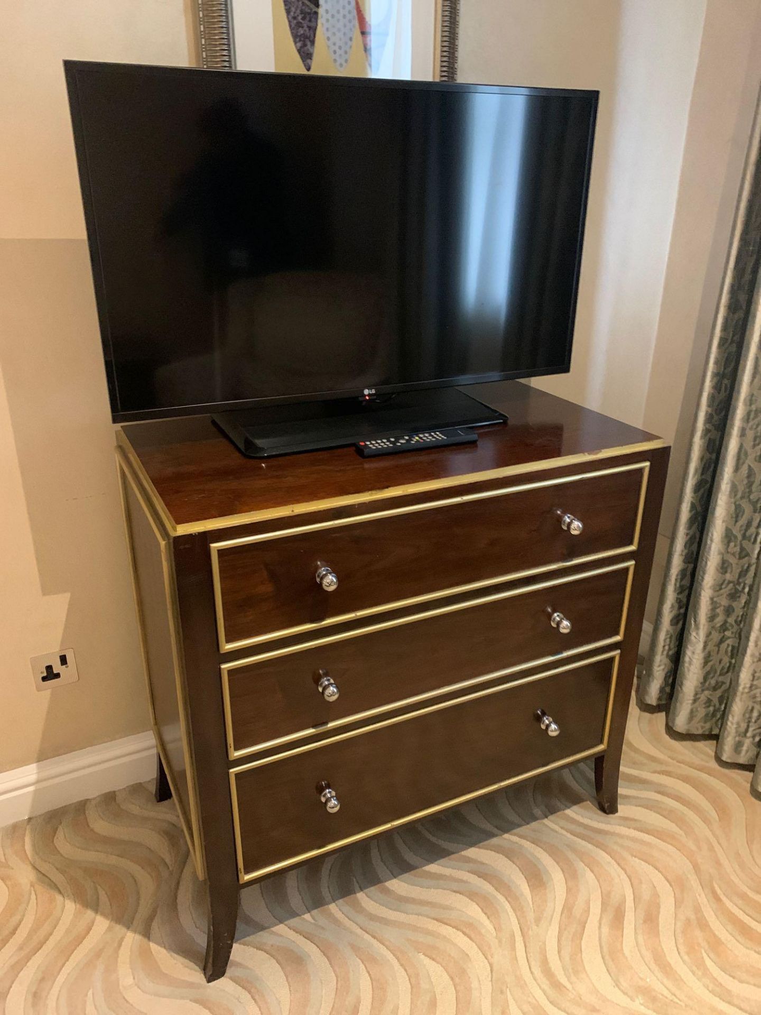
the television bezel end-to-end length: 0.7 m.
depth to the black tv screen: 1.6 m.
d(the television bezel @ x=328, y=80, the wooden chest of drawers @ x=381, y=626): 0.8 m.
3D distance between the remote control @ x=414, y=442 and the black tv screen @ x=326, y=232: 0.3 m.
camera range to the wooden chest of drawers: 1.6 m.
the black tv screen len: 0.7 m.
